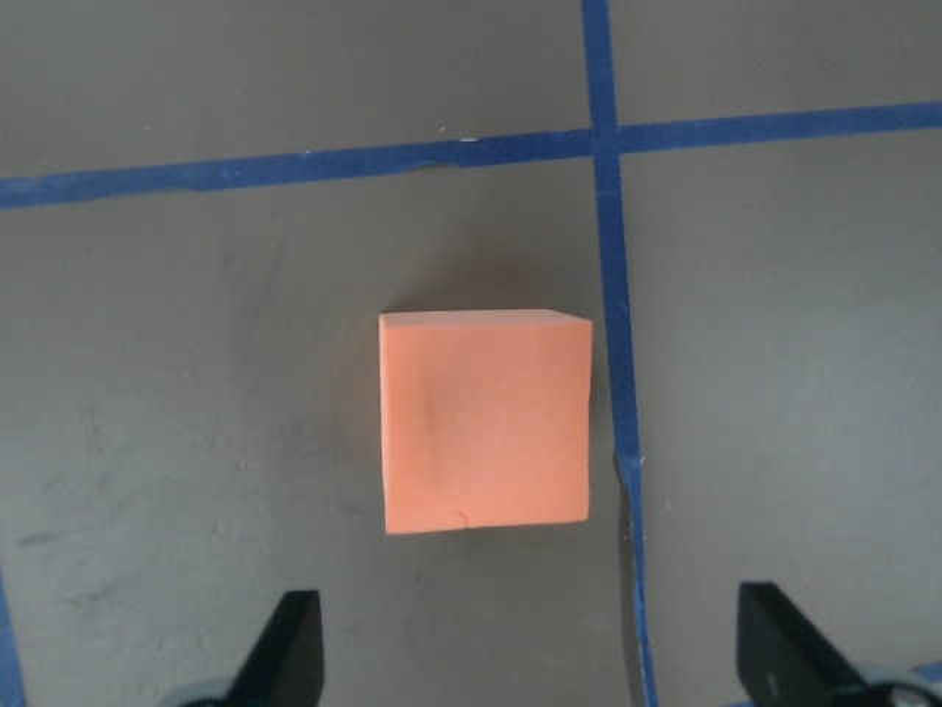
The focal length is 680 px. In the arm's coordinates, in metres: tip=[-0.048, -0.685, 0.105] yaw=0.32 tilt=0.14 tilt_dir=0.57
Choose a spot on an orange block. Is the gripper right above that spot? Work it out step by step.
Orange block: at (486, 389)
Spot straight below the gripper: (471, 490)
Error right in the image: about -0.003 m
Error up in the image: about 0.046 m
Image right, in the arm's axes = (cos(yaw), sin(yaw)) = (cos(0.32), sin(0.32)) = (0.949, 0.315)
Image up, in the arm's axes = (-sin(yaw), cos(yaw)) = (-0.315, 0.949)
Move = error right * image right + error up * image up = -0.003 * (0.949, 0.315) + 0.046 * (-0.315, 0.949) = (-0.017, 0.043) m
New position = tip + move = (-0.048, -0.685) + (-0.017, 0.043) = (-0.065, -0.642) m
Distance to move = sqrt((-0.017)^2 + 0.043^2) = 0.046 m
Lined up (within 0.02 m)? 0.046 >= 0.02, so no
